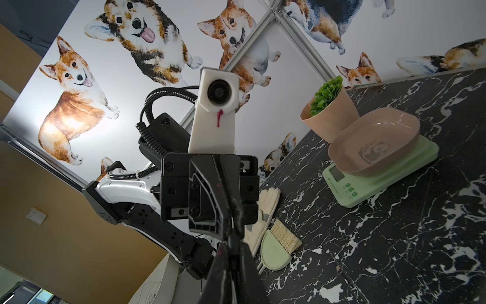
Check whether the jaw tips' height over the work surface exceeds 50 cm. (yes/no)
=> no
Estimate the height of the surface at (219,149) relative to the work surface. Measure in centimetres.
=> roughly 30.2 cm
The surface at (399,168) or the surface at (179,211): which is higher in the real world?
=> the surface at (179,211)
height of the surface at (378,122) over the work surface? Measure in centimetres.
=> roughly 5.3 cm
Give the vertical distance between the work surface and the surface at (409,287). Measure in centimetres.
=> roughly 0.0 cm
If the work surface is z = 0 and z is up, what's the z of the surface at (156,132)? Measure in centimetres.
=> roughly 36.7 cm
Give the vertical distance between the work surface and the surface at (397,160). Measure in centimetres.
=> roughly 4.1 cm
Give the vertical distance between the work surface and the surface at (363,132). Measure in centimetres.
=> roughly 5.3 cm
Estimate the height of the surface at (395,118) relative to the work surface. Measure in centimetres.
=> roughly 5.8 cm
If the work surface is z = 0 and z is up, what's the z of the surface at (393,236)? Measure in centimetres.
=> roughly 0.0 cm
